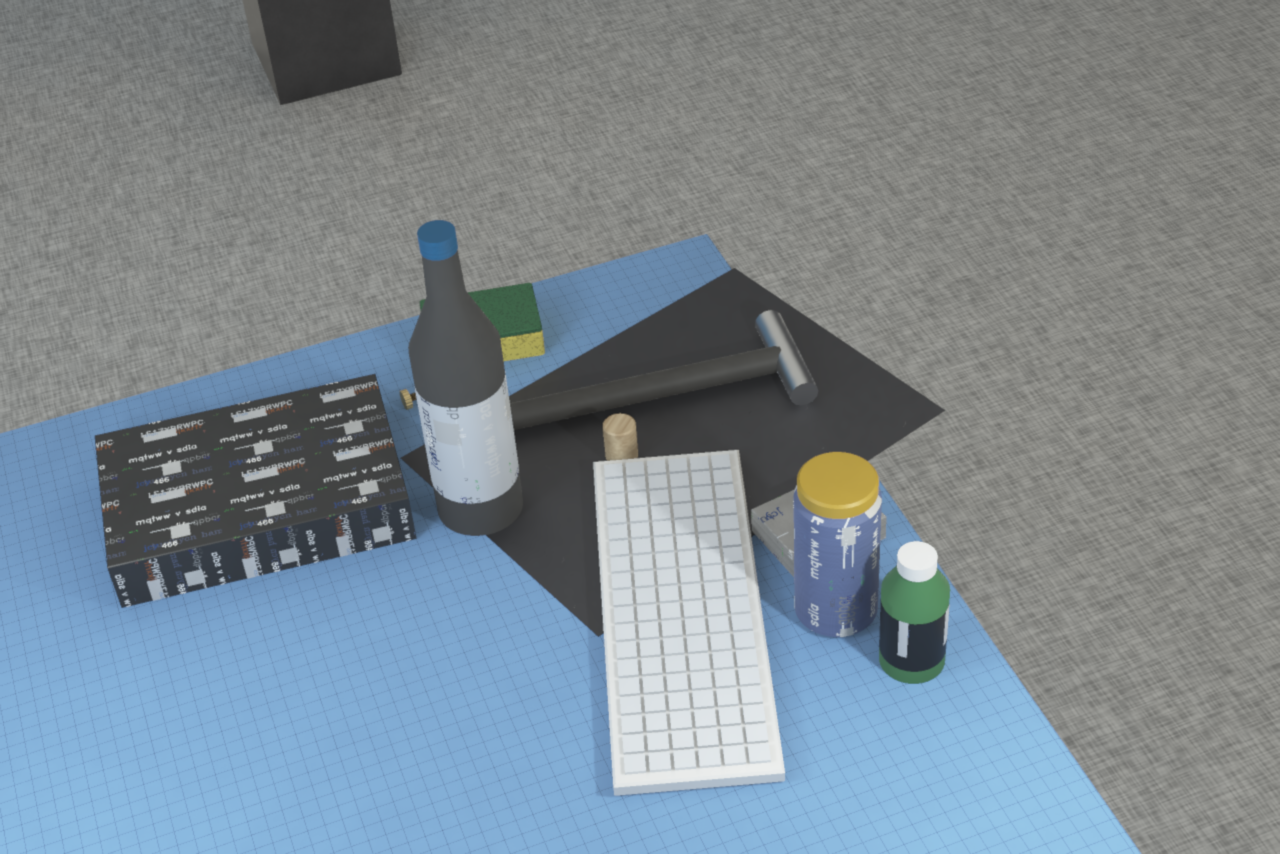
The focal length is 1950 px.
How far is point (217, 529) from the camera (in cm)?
164.6
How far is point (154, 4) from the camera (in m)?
3.81
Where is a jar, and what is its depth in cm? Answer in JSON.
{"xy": [837, 544], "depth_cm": 150.4}
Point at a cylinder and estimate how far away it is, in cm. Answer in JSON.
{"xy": [620, 437], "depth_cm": 172.1}
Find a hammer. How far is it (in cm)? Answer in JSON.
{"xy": [681, 380], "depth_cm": 179.6}
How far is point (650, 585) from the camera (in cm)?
161.6
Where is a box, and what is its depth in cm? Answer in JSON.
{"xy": [250, 490], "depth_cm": 167.9}
